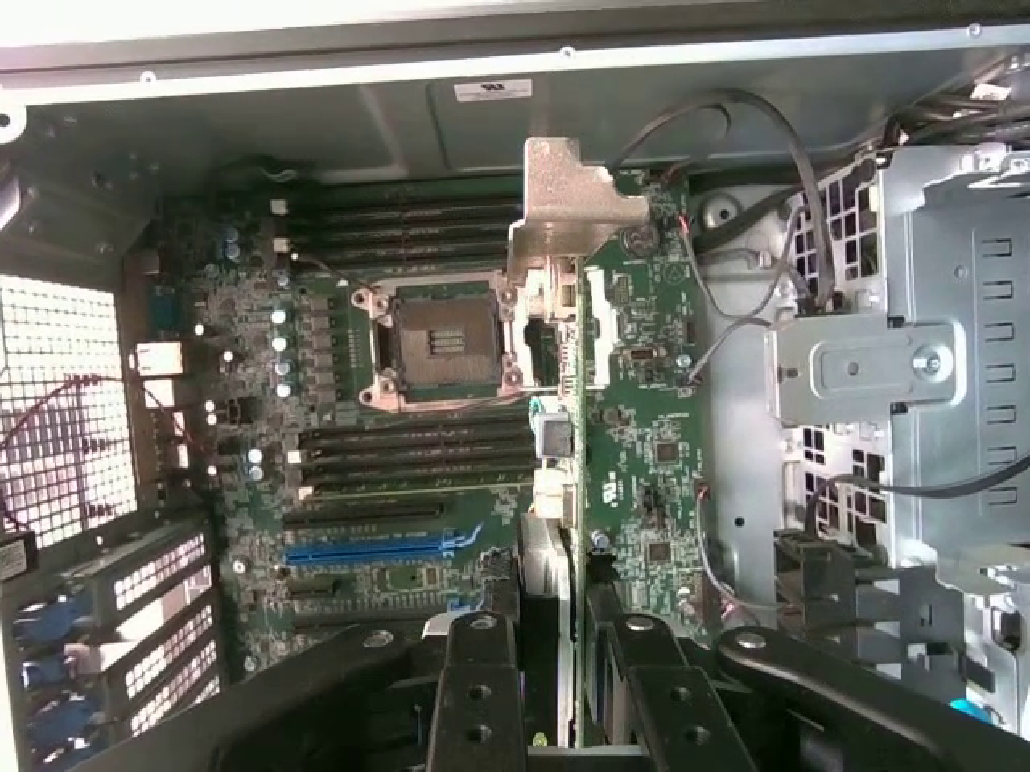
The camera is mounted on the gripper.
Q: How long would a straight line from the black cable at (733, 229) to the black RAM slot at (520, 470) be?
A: 19.0 centimeters
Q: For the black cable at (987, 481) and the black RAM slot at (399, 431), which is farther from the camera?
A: The black RAM slot
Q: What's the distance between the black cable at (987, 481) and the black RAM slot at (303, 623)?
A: 34.6 centimeters
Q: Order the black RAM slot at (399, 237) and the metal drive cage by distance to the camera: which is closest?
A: The metal drive cage
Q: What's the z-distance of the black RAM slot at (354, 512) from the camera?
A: 35.7 centimeters
